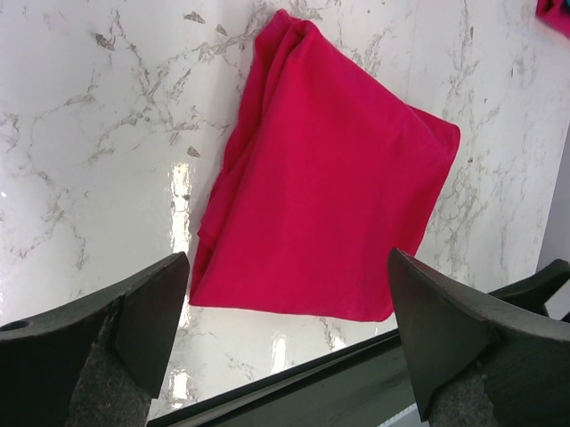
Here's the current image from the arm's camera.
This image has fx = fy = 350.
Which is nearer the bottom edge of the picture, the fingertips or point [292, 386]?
Point [292, 386]
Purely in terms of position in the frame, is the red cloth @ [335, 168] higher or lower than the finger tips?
Higher
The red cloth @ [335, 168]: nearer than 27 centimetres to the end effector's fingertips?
Yes
